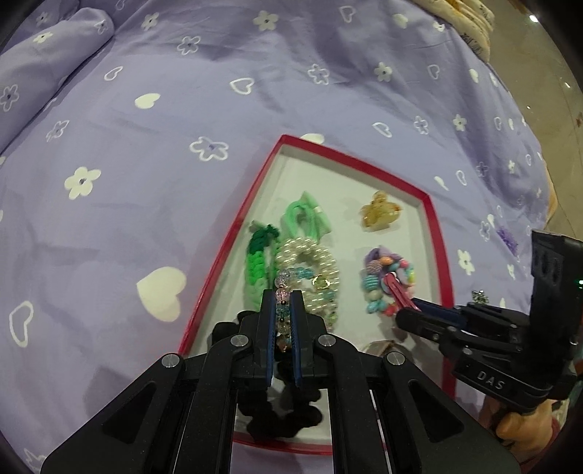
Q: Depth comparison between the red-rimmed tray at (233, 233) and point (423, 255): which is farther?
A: point (423, 255)
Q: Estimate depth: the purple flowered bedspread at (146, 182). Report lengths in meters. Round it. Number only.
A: 0.18
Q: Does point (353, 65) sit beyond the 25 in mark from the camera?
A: no
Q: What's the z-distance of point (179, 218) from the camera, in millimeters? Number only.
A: 170
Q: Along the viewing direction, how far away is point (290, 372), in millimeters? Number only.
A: 122
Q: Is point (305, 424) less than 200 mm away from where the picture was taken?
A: yes
